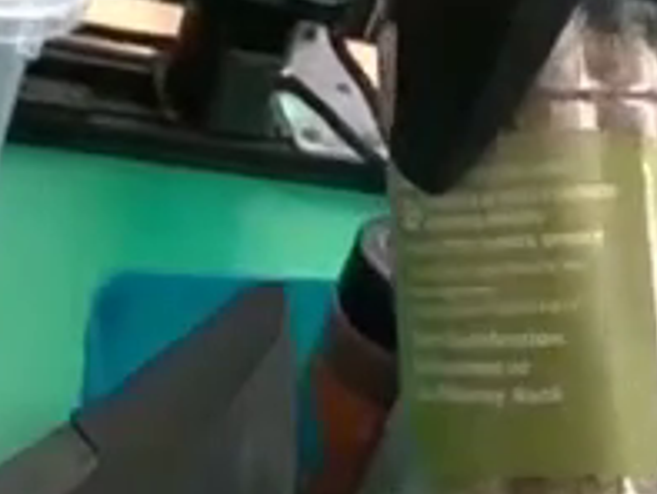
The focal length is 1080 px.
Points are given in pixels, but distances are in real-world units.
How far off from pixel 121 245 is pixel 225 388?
38.4 centimetres

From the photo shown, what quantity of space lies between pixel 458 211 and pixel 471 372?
22 mm

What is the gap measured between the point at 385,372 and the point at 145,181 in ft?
0.712

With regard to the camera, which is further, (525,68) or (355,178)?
(355,178)

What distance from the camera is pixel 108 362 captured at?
1.156ft

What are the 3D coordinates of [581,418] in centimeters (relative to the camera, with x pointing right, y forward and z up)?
(3.3, 14.0, -2.2)

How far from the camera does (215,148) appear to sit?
0.519 meters

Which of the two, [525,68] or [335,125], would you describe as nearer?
[525,68]

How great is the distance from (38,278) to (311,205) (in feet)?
0.483

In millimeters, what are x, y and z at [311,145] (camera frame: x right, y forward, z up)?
(-7, 535, 51)

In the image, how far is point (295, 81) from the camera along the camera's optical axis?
524 millimetres

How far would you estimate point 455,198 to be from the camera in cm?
14.6

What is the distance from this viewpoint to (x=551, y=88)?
0.459ft

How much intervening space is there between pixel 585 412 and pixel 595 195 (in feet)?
0.092

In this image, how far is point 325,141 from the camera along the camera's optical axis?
1.773 ft

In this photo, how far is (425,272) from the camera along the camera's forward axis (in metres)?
0.151

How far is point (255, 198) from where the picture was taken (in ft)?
1.699

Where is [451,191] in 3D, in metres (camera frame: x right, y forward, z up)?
(0.017, 0.146, 0.008)

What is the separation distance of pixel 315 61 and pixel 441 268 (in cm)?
44.7

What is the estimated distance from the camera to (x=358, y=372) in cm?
32.6
